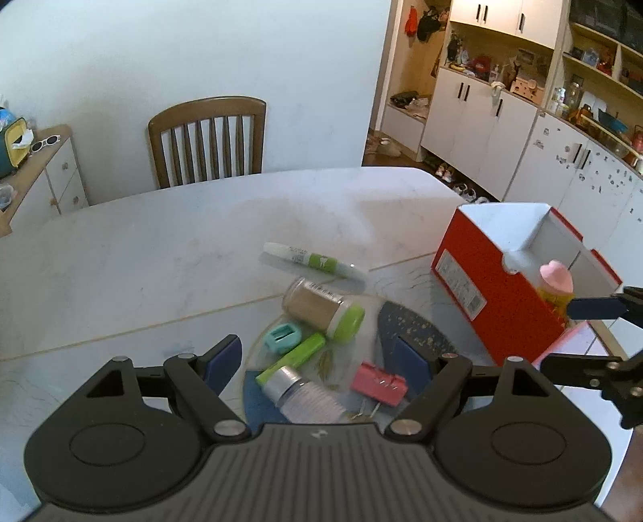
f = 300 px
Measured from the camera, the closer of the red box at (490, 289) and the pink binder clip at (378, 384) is the pink binder clip.
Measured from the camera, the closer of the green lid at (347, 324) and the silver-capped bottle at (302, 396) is the silver-capped bottle.
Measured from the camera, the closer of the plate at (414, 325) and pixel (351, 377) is pixel (351, 377).
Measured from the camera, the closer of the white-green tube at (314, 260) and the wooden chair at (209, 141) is the white-green tube.
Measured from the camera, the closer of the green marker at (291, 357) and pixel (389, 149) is the green marker at (291, 357).
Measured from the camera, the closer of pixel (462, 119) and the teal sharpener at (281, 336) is the teal sharpener at (281, 336).
